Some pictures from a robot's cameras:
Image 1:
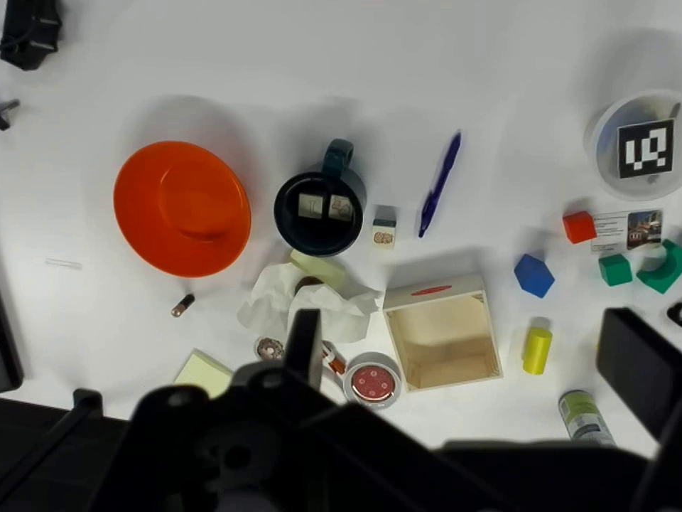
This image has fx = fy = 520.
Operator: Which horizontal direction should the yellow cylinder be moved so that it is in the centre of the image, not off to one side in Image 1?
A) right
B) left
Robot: B
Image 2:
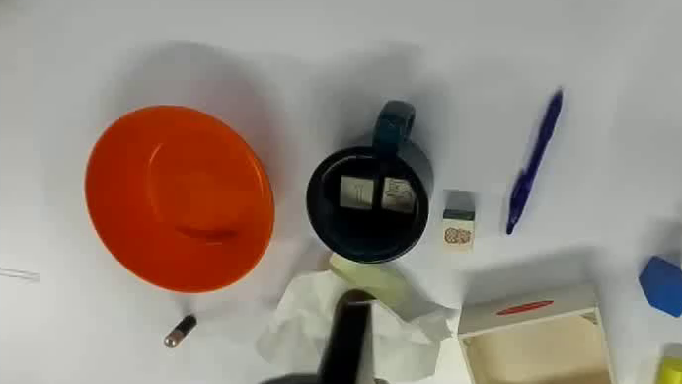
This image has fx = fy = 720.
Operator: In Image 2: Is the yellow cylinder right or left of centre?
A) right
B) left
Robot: A
